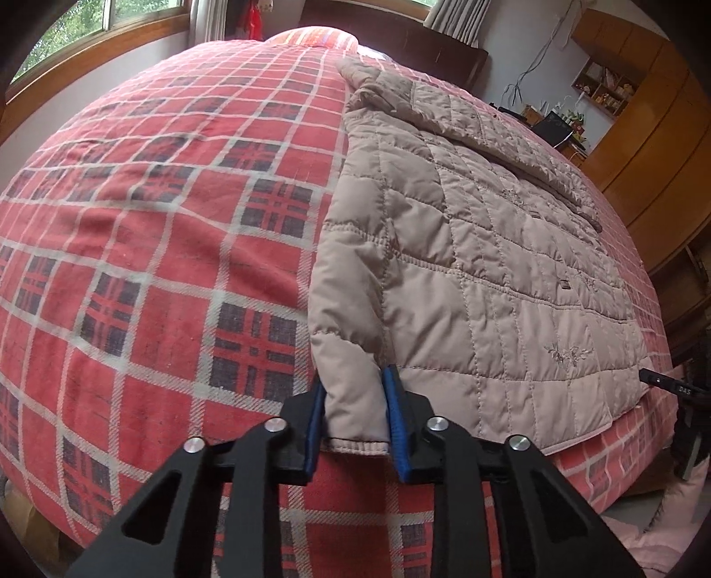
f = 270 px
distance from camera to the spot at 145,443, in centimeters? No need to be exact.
About 9 cm.
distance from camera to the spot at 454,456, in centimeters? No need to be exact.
About 6 cm.
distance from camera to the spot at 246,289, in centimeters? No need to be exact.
About 14 cm.
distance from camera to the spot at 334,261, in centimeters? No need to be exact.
About 13 cm.
